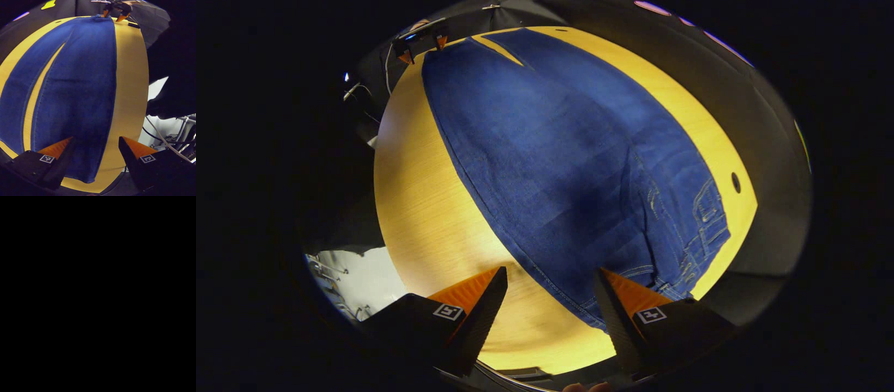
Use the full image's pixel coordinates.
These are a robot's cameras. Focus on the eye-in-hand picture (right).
Operator: What's the camera depth reading for the table seen at (414,207)?
Robot: Approximately 6.0 inches
Operator: What's the camera depth reading for the jeans seen at (556,152)?
Robot: Approximately 6.8 inches
Operator: What's the camera depth reading for the surface at (551,198)?
Robot: Approximately 6.5 inches
